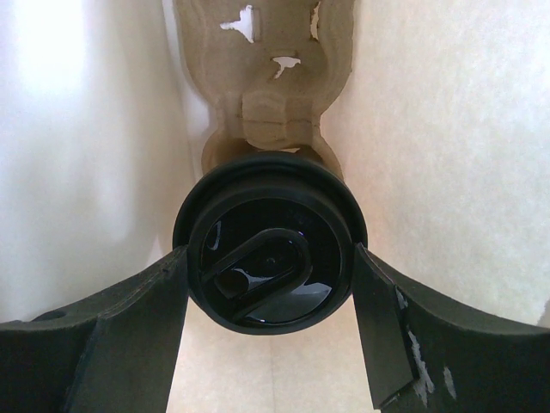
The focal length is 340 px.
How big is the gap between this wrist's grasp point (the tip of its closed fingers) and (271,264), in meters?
0.005

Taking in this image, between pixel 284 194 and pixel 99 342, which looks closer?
pixel 99 342

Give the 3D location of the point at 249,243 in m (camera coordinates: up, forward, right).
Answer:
(-0.014, 0.137, -0.010)

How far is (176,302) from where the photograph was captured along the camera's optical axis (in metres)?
0.123

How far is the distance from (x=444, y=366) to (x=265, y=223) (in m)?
0.087

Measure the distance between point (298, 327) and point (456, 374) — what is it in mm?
98

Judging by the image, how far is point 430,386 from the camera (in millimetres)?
73

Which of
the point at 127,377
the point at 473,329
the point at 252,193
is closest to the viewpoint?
the point at 473,329

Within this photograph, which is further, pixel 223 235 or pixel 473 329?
pixel 223 235

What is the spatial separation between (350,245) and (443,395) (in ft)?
0.248

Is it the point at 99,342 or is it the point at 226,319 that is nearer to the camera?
the point at 99,342

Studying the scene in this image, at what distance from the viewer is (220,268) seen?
13.9 centimetres

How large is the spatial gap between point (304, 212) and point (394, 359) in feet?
0.208

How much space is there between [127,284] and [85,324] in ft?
0.112

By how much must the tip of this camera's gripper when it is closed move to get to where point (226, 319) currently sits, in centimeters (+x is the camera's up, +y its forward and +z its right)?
(-2.8, -0.3, -2.0)

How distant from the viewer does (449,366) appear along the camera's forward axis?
66 millimetres

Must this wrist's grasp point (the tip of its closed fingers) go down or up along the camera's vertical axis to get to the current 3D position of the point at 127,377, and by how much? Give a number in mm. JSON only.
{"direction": "down", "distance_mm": 22}

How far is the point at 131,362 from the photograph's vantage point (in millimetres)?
85

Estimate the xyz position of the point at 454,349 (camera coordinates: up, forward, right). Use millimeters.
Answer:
(-27, 64, 34)

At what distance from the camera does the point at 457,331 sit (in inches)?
2.45

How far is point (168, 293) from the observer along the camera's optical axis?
0.371ft

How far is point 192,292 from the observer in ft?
0.469

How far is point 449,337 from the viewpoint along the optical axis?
66mm

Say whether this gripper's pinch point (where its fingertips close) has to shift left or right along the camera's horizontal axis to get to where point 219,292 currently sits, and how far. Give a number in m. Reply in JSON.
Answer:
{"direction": "left", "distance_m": 0.023}

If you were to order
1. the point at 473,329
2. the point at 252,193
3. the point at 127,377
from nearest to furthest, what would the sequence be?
the point at 473,329 < the point at 127,377 < the point at 252,193

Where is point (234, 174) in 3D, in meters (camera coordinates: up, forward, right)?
(0.015, 0.142, -0.017)

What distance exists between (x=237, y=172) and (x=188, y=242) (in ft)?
0.123
